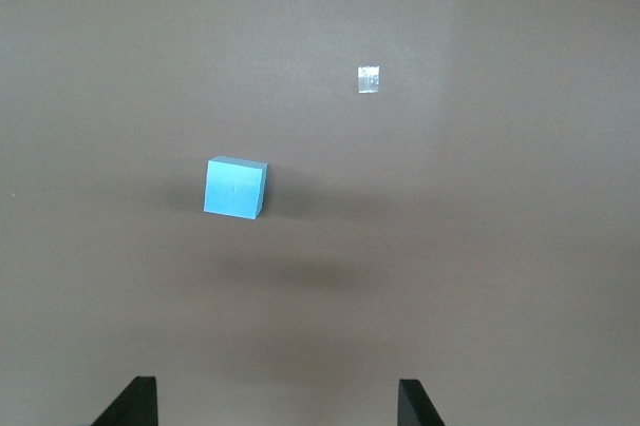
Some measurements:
teleop check: sideways distance from claw to the blue block at (234, 187)? Measure in inches. Answer: left by 2.8
Would the blue block at (234, 187) remain out ahead of the end effector after it moves 7.1 inches forward? Answer: yes
If I want the jaws centered on the blue block at (234, 187) vertically in the wrist view, how far up or down do I go? Measure in inches. Answer: up by 3.4
